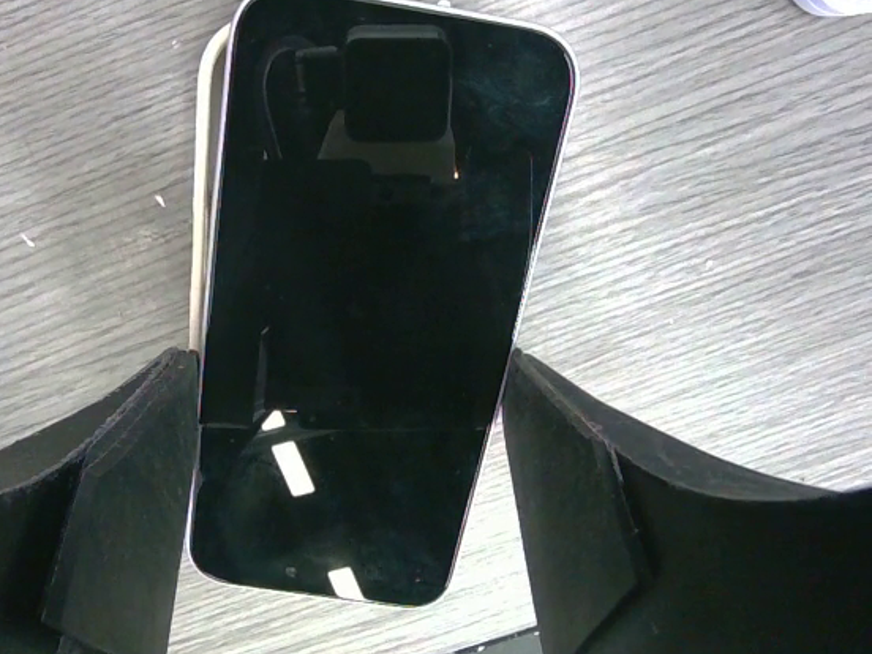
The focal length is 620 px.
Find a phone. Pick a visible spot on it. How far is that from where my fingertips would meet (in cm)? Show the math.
Where the fingertips would meet: pixel (354, 371), depth ~ 14.9 cm
Phone: pixel (395, 127), depth ~ 12.8 cm
Ahead = object depth - fingertip depth = 12.8 - 14.9 = -2.1 cm
Right of the fingertips ~ 0.9 cm
Down from the fingertips ~ -5.3 cm
Distance = sqrt(ahead**2 + right**2 + down**2) = sqrt((-2.1)**2 + 0.9**2 + (-5.3)**2) = 5.8 cm
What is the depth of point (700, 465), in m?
0.08
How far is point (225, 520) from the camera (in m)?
0.15
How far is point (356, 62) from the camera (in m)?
0.12
